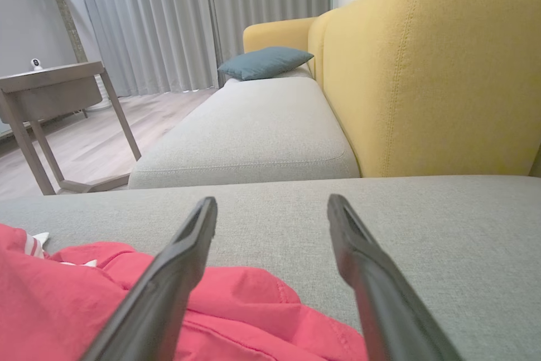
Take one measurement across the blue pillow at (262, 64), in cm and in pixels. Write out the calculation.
Real size ≈ 51.0 cm
Edges: (227, 74), (306, 52)
Apparent size = √((306 - 227)² + (74 - 52)²) = 82 px
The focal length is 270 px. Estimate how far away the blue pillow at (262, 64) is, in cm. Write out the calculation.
Distance from the camera = focal length · real size / apparent size = 270 · 51.0 / 82 = 167.9 cm
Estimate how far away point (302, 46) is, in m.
2.595
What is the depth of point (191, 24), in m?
3.395
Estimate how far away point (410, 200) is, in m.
0.361
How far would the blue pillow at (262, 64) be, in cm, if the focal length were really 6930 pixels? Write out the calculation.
Distance from the camera = focal length · real size / apparent size = 6930 · 51.0 / 82 = 4310.1 cm
